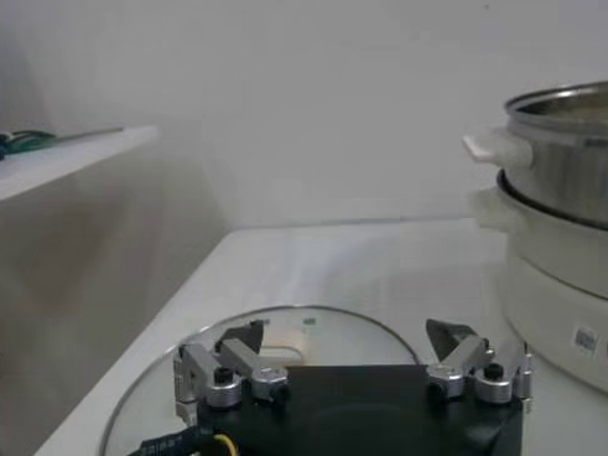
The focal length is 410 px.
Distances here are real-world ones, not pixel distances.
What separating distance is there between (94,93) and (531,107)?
0.689 metres

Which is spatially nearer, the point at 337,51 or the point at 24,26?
the point at 337,51

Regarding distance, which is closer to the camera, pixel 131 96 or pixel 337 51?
pixel 337 51

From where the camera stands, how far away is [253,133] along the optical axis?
0.704 m

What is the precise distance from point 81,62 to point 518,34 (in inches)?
27.72

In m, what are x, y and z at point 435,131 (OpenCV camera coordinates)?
(0.213, -0.155, 0.648)

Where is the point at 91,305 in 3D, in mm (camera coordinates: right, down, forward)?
(-469, 171, 915)

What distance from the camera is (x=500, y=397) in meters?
0.151

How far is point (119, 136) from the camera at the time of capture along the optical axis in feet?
1.900

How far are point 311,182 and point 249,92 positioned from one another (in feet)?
0.597

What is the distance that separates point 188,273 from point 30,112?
0.409m

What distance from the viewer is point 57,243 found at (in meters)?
0.865

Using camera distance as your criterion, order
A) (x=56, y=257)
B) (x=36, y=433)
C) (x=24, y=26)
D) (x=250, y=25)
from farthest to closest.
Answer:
(x=36, y=433)
(x=56, y=257)
(x=24, y=26)
(x=250, y=25)

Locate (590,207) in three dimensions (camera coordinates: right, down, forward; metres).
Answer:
(0.202, -0.014, 0.275)

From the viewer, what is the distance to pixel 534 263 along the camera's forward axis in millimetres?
340

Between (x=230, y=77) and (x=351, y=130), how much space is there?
0.215m

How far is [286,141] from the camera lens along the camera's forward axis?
2.293 ft

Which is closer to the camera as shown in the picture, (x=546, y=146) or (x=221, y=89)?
(x=546, y=146)

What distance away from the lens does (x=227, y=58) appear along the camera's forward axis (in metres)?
0.664

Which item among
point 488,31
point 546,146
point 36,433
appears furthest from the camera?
point 36,433

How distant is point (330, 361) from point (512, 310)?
188 millimetres

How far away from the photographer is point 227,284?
58.5 cm

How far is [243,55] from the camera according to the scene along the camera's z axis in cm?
65.8
